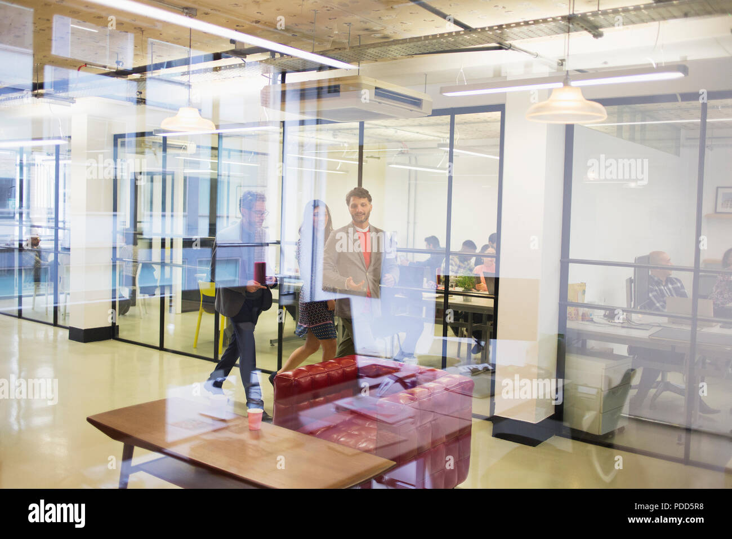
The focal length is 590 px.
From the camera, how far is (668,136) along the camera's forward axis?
4.09 meters

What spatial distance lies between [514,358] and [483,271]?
0.72m

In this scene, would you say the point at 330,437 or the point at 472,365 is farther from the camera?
the point at 472,365

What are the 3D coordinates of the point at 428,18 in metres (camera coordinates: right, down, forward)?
(0.48, -1.94, 4.57)

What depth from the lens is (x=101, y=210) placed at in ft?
16.0

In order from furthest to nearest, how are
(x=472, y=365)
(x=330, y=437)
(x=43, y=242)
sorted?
1. (x=472, y=365)
2. (x=43, y=242)
3. (x=330, y=437)

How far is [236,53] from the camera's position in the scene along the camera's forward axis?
16.8ft

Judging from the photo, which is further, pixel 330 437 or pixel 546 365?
pixel 546 365

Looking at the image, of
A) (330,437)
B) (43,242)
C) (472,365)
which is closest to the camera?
(330,437)

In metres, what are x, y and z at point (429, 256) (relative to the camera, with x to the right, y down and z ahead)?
(0.53, -0.11, 4.94)

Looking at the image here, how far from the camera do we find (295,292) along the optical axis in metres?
5.41

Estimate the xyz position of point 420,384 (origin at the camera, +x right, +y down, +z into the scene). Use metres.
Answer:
(0.33, 0.69, 3.52)

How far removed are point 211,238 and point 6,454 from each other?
276cm

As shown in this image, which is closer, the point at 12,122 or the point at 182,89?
the point at 12,122

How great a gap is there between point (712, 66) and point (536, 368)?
2394 millimetres

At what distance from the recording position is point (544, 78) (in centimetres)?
403

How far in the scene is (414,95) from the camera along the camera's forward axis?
496 cm

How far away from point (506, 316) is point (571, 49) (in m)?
2.08

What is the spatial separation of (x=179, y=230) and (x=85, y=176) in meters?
1.74

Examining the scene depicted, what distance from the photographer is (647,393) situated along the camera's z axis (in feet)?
13.9

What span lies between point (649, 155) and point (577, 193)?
0.55 meters

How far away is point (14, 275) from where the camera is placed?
3.74 meters

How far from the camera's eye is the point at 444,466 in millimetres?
3207
